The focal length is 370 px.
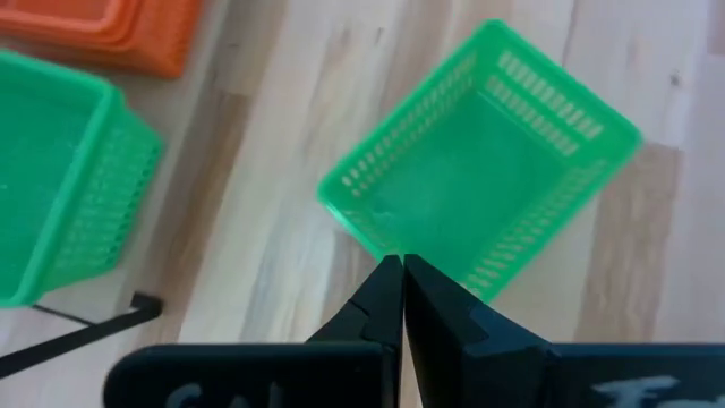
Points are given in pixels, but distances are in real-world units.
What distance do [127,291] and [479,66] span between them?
10.75 inches

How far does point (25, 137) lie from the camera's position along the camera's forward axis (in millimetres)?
239

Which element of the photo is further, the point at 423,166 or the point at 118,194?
the point at 423,166

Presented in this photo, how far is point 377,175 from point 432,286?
177mm

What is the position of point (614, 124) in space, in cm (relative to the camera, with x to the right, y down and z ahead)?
(13.8, -4.7, 20.1)

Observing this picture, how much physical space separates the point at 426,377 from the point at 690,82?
12.17 inches

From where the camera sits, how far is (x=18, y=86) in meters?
0.220

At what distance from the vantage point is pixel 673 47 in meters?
0.263

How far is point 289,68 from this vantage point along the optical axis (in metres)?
0.292

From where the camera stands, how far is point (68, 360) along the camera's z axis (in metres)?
0.271

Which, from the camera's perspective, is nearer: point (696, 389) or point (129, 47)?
point (696, 389)

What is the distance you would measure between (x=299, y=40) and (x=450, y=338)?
28.9cm

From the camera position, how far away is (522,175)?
25.9 centimetres

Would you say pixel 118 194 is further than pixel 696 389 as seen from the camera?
Yes

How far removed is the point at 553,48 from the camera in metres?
0.272

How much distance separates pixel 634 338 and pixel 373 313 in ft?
0.820

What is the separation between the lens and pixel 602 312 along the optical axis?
0.241 metres

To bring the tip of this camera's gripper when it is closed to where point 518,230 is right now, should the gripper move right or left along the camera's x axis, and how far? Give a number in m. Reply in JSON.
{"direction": "right", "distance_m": 0.092}

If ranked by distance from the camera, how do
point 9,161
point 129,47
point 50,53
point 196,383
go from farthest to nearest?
point 9,161 → point 50,53 → point 129,47 → point 196,383

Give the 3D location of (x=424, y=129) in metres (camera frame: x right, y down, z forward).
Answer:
(0.041, -0.055, 0.260)

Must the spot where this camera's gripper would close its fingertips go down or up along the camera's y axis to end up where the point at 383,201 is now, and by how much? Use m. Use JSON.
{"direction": "up", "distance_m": 0.024}

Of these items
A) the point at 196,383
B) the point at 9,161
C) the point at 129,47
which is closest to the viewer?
the point at 196,383

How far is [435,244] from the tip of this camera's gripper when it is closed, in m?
0.154

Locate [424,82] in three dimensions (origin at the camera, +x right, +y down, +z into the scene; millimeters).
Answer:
(34, -74, 214)

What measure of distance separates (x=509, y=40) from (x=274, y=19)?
189mm

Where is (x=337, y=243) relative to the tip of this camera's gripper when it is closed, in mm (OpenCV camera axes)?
(-31, 6, 156)

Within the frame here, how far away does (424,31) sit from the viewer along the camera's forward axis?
28.5 centimetres
